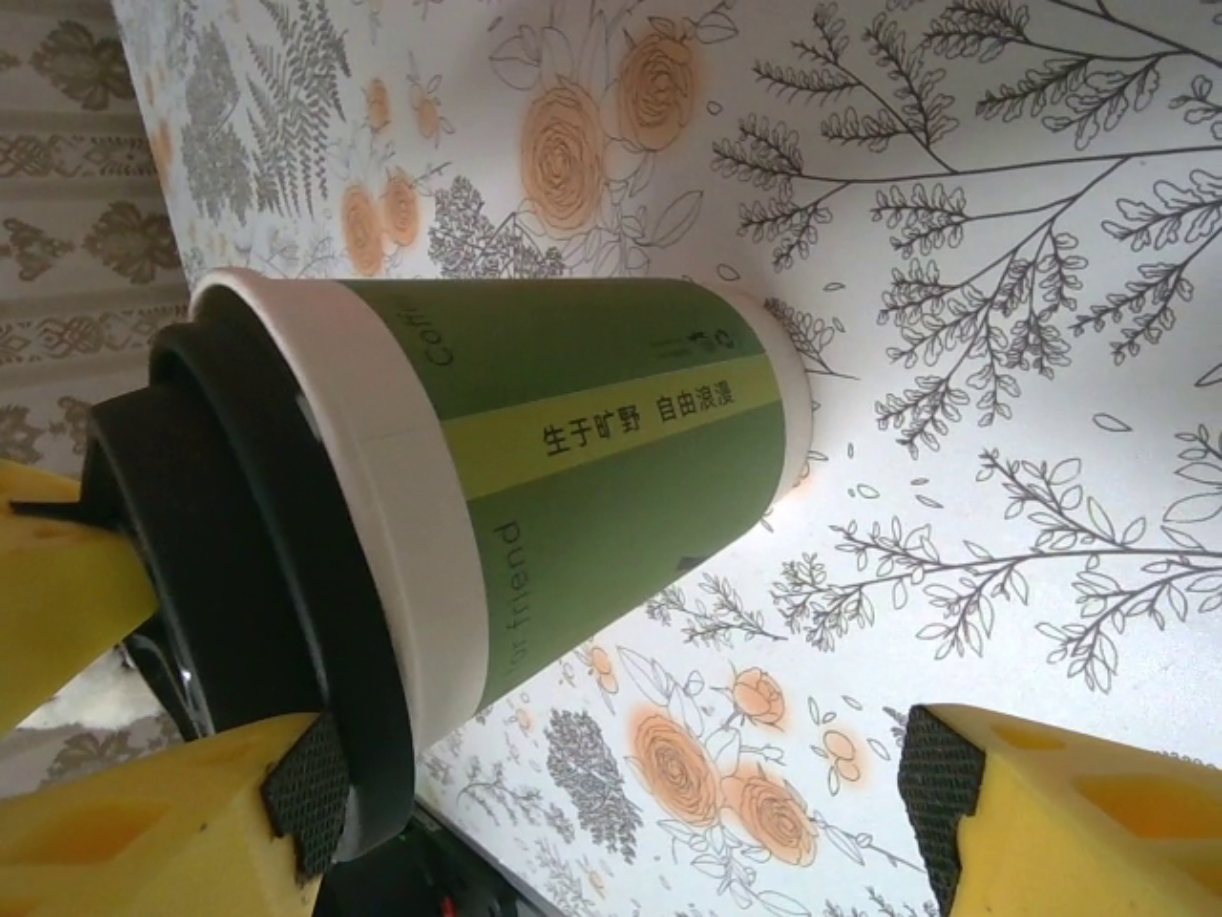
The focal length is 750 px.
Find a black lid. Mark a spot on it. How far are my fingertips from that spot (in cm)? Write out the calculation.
Where the fingertips would meet: pixel (626, 742), depth ≈ 9.3 cm
Black lid: pixel (210, 469), depth ≈ 9.6 cm
Ahead = object depth - fingertip depth = 9.6 - 9.3 = 0.3 cm
Right of the fingertips ≈ -5.4 cm
Down from the fingertips ≈ -3.4 cm
Straight-line distance = sqrt(ahead^2 + right^2 + down^2) = sqrt(0.3^2 + (-5.4)^2 + (-3.4)^2) = 6.4 cm
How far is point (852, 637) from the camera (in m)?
0.177
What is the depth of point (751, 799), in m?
0.222
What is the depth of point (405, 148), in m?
0.280
